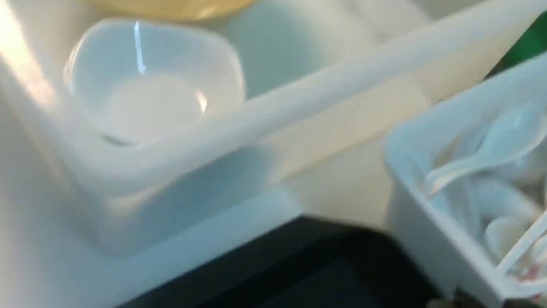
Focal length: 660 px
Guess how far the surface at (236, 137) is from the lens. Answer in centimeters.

Depth: 41.1 centimeters.

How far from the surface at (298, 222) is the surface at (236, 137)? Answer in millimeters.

It comes to 136 millimeters.

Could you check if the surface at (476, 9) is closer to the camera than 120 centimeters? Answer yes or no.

yes

